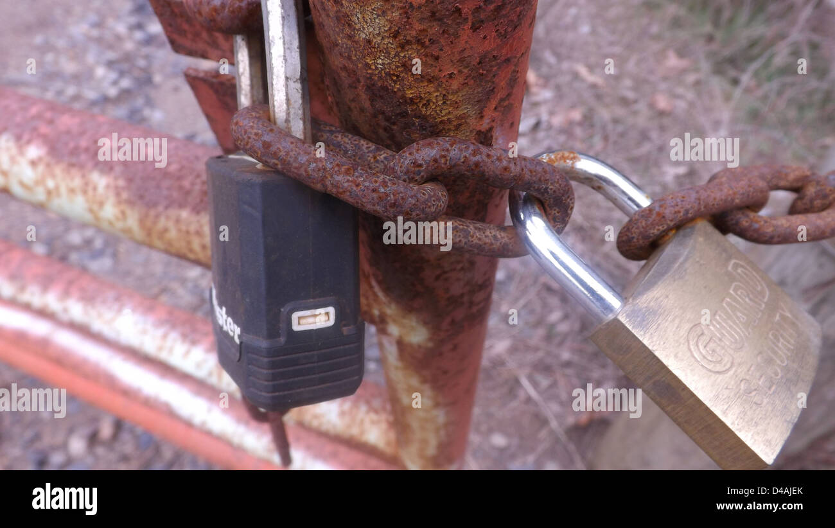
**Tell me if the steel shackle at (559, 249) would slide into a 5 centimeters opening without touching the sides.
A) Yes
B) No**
A

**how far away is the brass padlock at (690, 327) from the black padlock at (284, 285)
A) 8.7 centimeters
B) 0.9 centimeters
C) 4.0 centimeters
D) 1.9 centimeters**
A

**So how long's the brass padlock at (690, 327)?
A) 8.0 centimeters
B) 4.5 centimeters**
A

